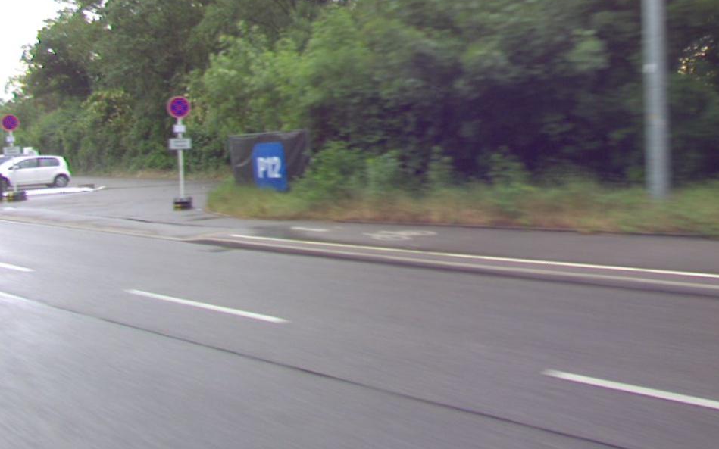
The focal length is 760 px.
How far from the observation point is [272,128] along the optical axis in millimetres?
22198

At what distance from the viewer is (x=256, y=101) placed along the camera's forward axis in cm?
2390

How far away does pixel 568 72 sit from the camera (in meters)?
13.4

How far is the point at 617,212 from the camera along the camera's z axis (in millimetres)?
12300

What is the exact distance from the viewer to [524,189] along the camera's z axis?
43.5 feet

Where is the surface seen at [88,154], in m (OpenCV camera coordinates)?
(-20.26, -5.36, 60.84)

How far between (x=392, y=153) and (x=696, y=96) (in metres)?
7.22

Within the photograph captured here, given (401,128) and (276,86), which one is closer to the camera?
(401,128)

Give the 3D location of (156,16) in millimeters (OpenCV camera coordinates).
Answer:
(-13199, -13452, 51404)

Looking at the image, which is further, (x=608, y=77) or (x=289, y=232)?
(x=289, y=232)

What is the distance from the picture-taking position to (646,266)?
8806mm

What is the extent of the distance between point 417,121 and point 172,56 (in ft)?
125

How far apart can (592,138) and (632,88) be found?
154 centimetres

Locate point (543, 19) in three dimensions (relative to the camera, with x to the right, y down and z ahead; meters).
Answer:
(3.30, -3.59, 13.07)

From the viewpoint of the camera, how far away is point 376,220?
15.5 metres

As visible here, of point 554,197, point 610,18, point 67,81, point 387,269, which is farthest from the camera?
point 67,81

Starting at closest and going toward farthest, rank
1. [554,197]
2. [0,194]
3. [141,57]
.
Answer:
[554,197] < [0,194] < [141,57]

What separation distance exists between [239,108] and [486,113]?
11.3 meters

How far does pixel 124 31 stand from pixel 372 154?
38.6 metres

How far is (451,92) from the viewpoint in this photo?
14483 millimetres

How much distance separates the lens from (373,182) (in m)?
17.4

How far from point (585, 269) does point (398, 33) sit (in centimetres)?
650

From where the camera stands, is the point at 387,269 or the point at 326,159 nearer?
the point at 387,269
